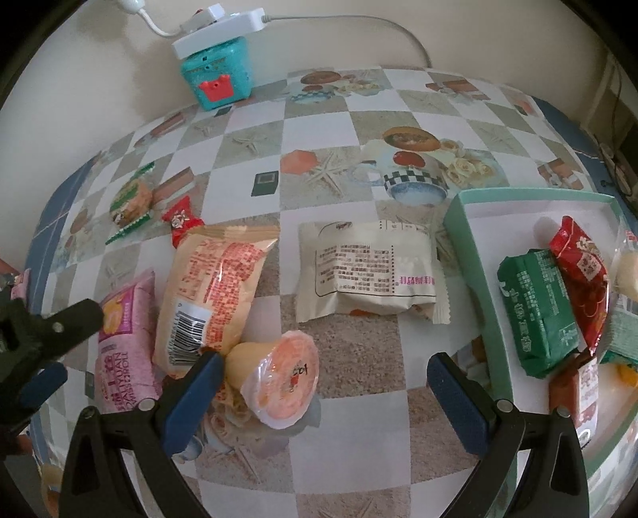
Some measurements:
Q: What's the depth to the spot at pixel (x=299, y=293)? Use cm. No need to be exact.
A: Maybe 14 cm.
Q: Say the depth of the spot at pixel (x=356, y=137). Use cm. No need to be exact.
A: Depth: 19 cm.
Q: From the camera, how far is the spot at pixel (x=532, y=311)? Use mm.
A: Roughly 99 mm.
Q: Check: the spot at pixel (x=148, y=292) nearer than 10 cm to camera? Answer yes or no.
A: no
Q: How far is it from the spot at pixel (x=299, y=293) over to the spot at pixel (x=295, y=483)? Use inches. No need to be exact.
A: Just about 5 in.
